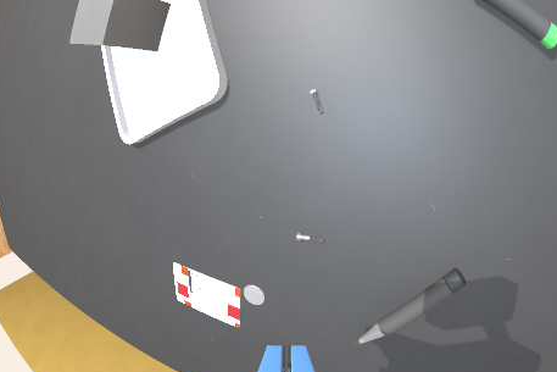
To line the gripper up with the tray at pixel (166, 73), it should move 107 mm left and 183 mm up.
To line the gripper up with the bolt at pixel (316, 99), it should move 20 mm right and 136 mm up.
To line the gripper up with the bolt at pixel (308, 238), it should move 17 mm right and 40 mm up.
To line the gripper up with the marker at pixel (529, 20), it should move 147 mm right and 178 mm up.
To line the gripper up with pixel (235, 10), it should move 40 mm left and 217 mm up.
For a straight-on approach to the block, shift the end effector 130 mm left and 208 mm up.
